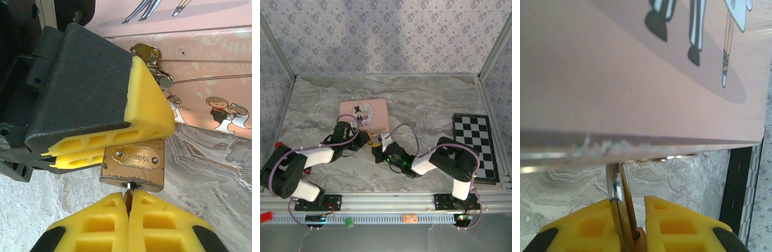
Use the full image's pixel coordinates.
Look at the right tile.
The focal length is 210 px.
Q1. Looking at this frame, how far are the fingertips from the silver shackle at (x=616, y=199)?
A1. The gap is 32 millimeters.

